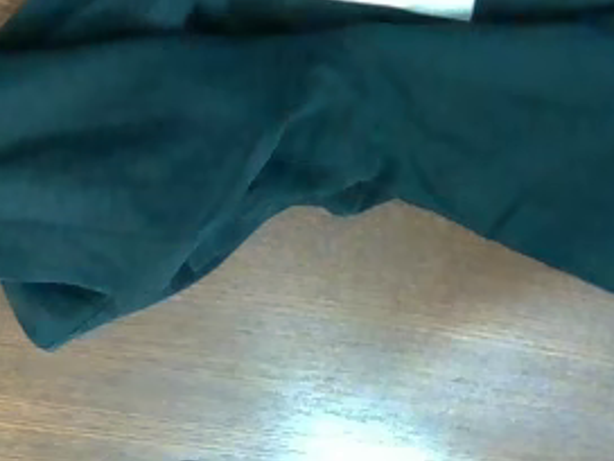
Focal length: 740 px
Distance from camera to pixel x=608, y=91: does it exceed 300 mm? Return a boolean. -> True
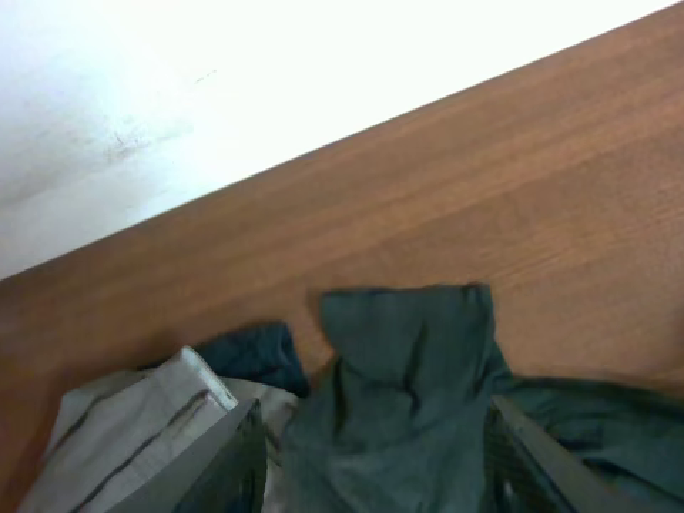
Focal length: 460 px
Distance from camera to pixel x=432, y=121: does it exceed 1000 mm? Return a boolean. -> False
